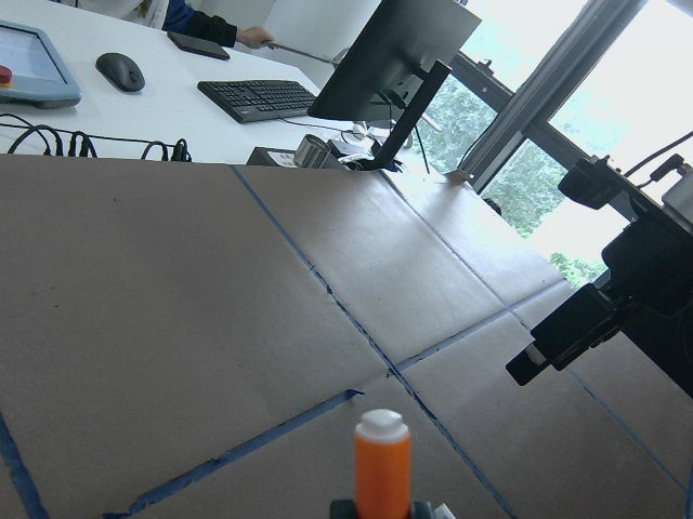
Question: How much distance separates the camera from the point at 10,188, in inches?
Answer: 19.7

Question: Say which is nearer to the lens: the point at 530,261 or the point at 70,324.
Answer: point at 70,324

Question: Give the depth of the point at 653,368 relative to the camera. Report lengths in inches.
Answer: 44.3

Question: Straight-line distance, the point at 269,89 to the point at 10,188, in inches?
Answer: 37.2

Question: Which object lies further away from the lens, the point at 599,380 or the point at 298,119?
Answer: point at 298,119

Question: Tell me the distance from the viewpoint to the point at 269,89. Report lengths in inches.
Answer: 53.2

Question: Give the 3D distance separating the point at 599,380 and the point at 653,368. Report lengths in inches.
Answer: 12.0

